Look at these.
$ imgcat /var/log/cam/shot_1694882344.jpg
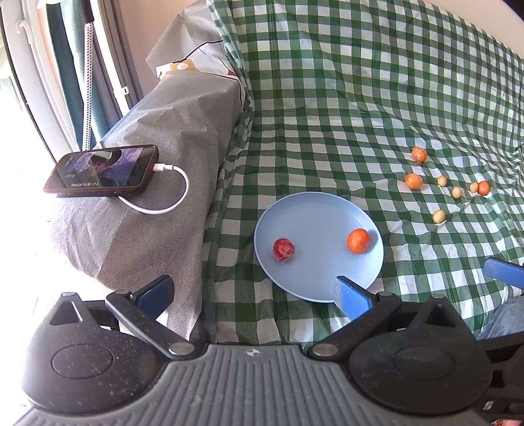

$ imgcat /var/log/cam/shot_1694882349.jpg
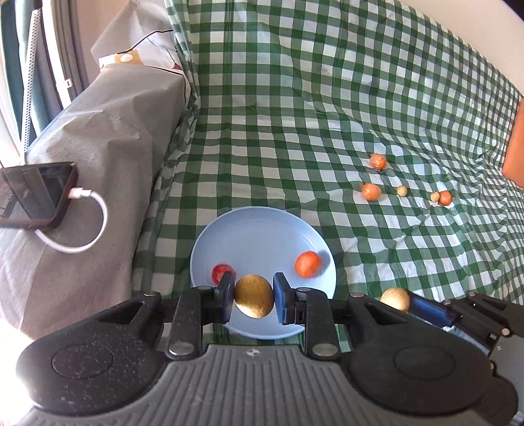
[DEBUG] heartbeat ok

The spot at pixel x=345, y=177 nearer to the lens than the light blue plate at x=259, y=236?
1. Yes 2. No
2
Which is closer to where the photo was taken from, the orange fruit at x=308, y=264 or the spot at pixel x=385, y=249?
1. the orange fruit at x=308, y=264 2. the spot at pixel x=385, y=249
1
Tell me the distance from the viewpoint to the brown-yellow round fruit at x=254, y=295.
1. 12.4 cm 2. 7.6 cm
1
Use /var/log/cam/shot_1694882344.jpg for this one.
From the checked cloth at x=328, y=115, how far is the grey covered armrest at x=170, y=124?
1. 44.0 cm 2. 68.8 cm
1
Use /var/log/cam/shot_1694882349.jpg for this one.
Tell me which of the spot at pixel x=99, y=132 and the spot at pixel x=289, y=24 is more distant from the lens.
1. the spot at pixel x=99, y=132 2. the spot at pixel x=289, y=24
2
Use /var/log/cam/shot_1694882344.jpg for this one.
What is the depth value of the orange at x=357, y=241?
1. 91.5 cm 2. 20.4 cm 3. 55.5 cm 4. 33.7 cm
4
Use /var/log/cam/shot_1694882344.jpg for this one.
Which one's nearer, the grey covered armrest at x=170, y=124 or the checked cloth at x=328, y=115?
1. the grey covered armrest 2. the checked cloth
1
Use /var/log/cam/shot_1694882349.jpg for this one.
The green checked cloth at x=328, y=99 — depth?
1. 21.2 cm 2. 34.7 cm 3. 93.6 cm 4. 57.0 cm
4
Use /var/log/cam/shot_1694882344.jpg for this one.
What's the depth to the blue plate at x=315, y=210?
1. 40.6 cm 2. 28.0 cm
1
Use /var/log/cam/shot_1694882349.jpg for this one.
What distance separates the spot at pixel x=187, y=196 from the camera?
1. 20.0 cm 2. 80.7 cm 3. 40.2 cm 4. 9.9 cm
3
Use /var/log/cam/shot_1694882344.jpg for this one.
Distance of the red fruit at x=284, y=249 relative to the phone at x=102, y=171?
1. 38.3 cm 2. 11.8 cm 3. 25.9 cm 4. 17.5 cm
3
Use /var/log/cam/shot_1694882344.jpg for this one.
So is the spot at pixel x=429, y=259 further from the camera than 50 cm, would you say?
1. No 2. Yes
1
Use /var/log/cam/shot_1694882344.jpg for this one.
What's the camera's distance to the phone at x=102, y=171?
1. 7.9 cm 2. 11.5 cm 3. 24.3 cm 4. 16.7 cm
3
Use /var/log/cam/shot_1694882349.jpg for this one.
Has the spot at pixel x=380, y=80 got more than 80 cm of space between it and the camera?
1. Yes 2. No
2
